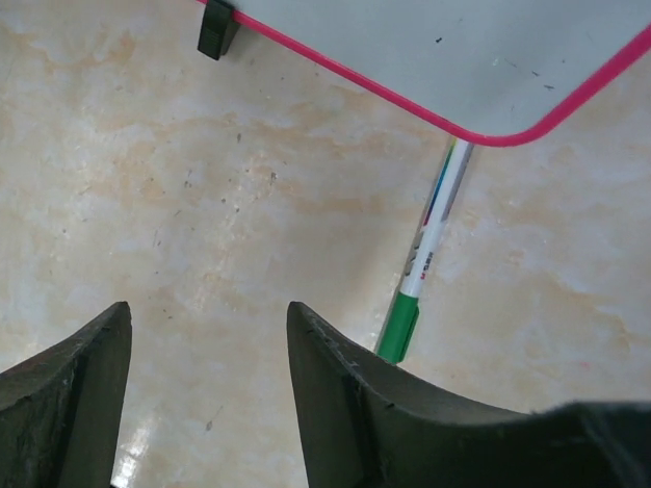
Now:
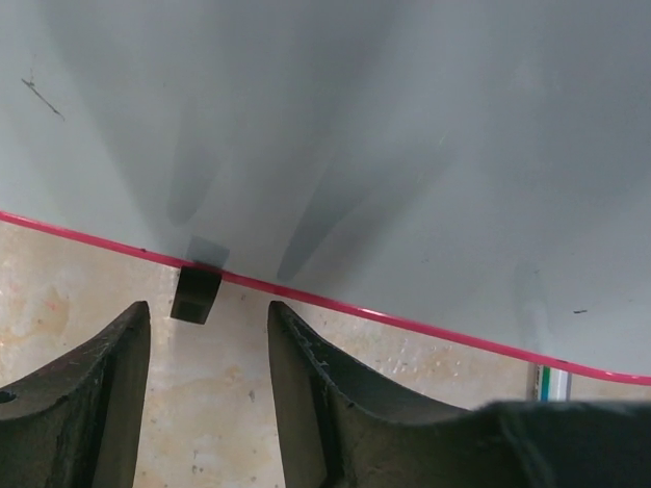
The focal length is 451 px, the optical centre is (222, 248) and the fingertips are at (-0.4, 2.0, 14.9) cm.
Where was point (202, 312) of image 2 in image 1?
[218, 50]
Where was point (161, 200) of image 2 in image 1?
out of view
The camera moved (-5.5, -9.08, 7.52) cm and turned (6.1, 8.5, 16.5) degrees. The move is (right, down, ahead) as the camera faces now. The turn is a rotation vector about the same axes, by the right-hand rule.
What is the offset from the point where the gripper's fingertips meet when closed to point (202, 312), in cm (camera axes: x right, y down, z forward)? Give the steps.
Match in image 1: (218, 50)
Lens distortion: small
Without the rotation = (218, 50) rotated by (-6.1, -8.5, -16.5) degrees = (104, 119)
Disparity in y = 119 - 312 = -193 px
Pixels from centre = 119 - 248 = -129 px
Depth = (focal length * move down - pixels from centre * move ahead) / disparity = (451 * (-9.08) - (-129) * 7.52) / (-193) = (-4095.08 - (-970.08)) / (-193) = -3125 / (-193) = 16.2 cm
Right of the camera = (x - centre x) * depth / focal length = (202 - 222) * 16.2 / 451 = -0.7 cm
Down from the camera = (y - centre y) * depth / focal length = (312 - 248) * 16.2 / 451 = 2.3 cm
Offset = (right, down, depth) - fingertips = (-0.7, 2.3, 16.2) - (-0.4, 2.0, 14.9) = (-0.3, 0.3, 1.3) cm
Between the fingers? maybe
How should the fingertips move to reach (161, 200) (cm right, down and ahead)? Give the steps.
Match in image 1: out of view, so can't triangulate
Estimated depth ~ 13.4 cm
Right of the camera = (x - centre x) * depth / focal length = (161 - 222) * 13.4 / 451 = -1.8 cm
Down from the camera = (y - centre y) * depth / focal length = (200 - 248) * 13.4 / 451 = -1.4 cm
Offset = (right, down, depth) - fingertips = (-1.8, -1.4, 13.4) - (-0.4, 2.0, 14.9) = (-1.4, -3.4, -1.5) cm
Between the fingers? no
